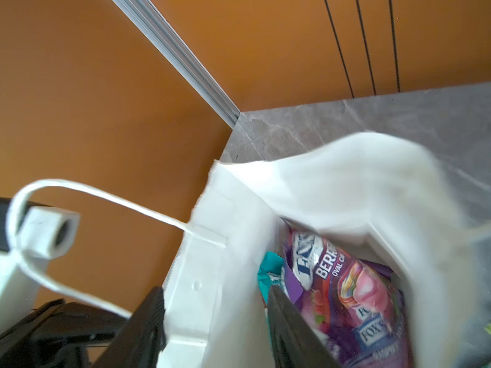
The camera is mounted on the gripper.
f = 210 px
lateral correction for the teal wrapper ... right
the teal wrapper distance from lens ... 232 mm
